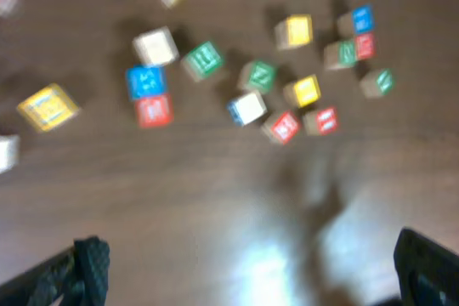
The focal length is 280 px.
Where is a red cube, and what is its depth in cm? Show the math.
Pixel: (154, 111)
Edges: (137, 114), (171, 108)
Apparent span = √((171 − 137)² + (114 − 108)²) = 35 px
Actual span ≈ 3.7 cm
Depth = focal length × actual span / apparent span = 280 × 3.7 / 35 = 29.6 cm
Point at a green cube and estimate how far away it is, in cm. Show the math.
Pixel: (257, 75)
Edges: (242, 73), (274, 80)
Apparent span = √((274 − 242)² + (80 − 73)²) = 33 px
Actual span ≈ 4.0 cm
Depth = focal length × actual span / apparent span = 280 × 4.0 / 33 = 33.9 cm
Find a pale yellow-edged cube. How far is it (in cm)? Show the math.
Pixel: (302, 90)
Edges: (286, 99), (318, 87)
Apparent span = √((318 − 286)² + (99 − 87)²) = 34 px
Actual span ≈ 4.5 cm
Depth = focal length × actual span / apparent span = 280 × 4.5 / 34 = 37.1 cm
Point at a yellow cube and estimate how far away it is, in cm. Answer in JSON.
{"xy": [48, 109], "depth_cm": 26.0}
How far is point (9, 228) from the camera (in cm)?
28.4
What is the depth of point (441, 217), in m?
0.561
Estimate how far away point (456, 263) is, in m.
0.068
